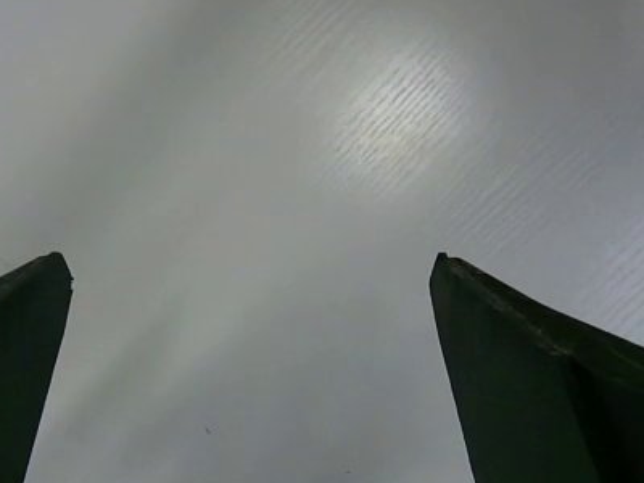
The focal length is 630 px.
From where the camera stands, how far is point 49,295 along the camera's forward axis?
13.4 centimetres

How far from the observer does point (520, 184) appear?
1.056 feet

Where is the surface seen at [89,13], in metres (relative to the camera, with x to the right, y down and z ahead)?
(-0.127, -0.124, 0.326)

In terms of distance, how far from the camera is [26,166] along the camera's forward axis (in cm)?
32.8

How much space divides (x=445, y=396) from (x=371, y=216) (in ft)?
0.32

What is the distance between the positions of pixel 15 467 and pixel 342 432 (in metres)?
0.23

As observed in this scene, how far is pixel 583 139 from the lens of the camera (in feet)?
1.05

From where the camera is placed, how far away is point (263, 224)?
326 mm

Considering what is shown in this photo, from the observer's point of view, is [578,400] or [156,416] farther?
[156,416]

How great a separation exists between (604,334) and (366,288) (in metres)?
0.23

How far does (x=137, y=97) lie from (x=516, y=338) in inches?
10.84

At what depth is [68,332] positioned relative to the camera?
32.9 cm

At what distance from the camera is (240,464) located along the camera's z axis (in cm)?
32.8

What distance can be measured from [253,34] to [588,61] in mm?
171

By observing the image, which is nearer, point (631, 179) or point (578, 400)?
point (578, 400)

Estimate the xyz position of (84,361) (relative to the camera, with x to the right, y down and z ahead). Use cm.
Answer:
(-12.5, 6.3, 32.9)

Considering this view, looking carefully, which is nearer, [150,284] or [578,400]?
[578,400]

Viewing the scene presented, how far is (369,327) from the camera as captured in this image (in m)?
0.33

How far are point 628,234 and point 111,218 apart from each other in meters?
0.26

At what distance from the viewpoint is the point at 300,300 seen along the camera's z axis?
32.6 cm

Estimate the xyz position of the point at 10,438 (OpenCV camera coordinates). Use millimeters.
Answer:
(-58, 37, 116)
